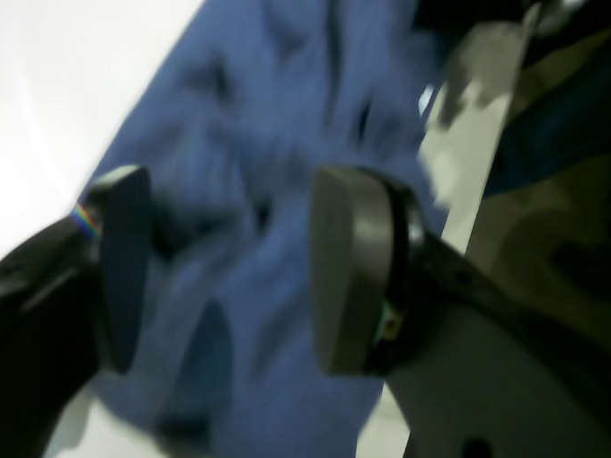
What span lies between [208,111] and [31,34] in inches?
3.96

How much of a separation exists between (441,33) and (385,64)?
0.064m

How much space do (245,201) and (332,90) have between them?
10.1 cm

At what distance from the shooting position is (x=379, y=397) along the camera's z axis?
0.301 meters

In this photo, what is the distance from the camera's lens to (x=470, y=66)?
1.324 feet

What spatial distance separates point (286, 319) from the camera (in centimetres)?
27.6

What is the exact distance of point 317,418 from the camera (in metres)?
0.275

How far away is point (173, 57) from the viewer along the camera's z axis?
0.275 metres

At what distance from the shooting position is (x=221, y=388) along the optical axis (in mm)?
254

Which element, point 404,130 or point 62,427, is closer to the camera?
point 62,427

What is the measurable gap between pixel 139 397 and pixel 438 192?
24.3 cm

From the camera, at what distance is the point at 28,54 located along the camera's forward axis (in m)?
0.238

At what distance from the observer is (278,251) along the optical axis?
27.8cm

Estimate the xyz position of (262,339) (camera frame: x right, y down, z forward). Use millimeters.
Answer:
(-24, 61, 268)

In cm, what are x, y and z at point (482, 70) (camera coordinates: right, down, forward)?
(14.1, -12.9, 41.0)

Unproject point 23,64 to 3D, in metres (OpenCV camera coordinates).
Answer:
(-0.145, -0.085, 0.236)

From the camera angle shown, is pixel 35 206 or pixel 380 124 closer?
pixel 35 206

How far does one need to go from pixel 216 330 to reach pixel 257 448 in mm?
65

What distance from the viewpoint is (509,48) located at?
43.2 cm

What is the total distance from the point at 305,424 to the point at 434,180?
0.192 meters

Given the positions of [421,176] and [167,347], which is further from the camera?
[421,176]
